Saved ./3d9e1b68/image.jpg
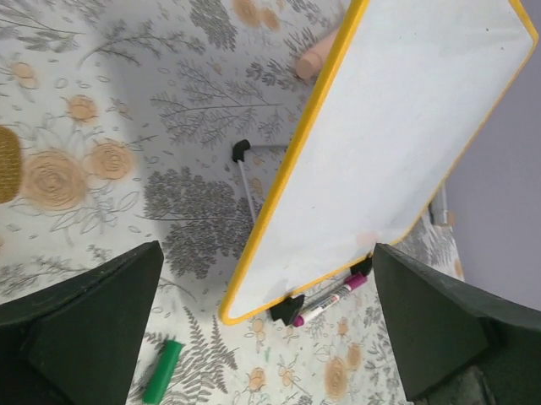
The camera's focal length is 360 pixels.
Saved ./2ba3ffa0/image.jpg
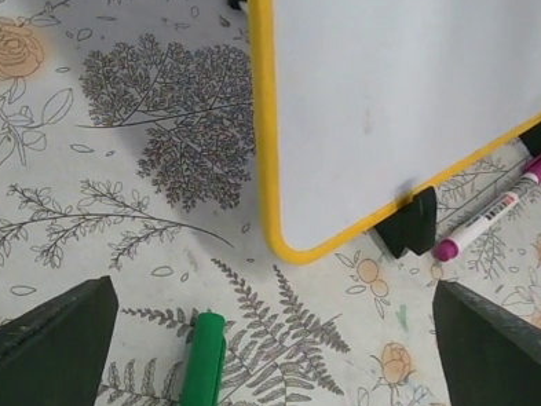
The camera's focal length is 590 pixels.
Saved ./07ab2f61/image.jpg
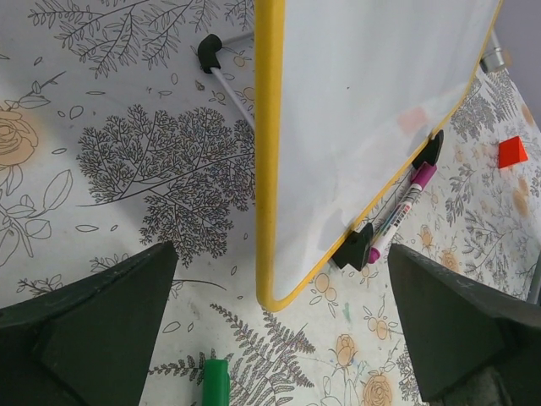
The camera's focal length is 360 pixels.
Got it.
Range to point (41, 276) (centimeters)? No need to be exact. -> 15
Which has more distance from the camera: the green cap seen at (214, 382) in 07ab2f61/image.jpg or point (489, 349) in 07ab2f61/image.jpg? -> green cap seen at (214, 382) in 07ab2f61/image.jpg
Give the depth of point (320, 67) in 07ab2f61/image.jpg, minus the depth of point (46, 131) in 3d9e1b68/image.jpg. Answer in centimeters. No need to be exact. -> -11
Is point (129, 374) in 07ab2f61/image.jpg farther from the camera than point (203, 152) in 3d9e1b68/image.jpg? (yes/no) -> no
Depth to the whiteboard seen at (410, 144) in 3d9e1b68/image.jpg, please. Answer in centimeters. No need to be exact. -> 31
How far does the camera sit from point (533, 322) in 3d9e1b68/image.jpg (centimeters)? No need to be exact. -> 7
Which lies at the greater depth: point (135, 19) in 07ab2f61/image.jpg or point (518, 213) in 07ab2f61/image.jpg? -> point (518, 213) in 07ab2f61/image.jpg
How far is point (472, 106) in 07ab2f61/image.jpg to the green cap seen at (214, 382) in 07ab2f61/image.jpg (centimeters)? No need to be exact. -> 46
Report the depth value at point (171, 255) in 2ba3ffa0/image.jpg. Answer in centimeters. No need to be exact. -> 24
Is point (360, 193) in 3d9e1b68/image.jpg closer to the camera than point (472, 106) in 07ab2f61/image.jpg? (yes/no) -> yes
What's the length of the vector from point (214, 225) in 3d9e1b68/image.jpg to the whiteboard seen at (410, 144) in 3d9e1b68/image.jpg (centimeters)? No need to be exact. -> 18
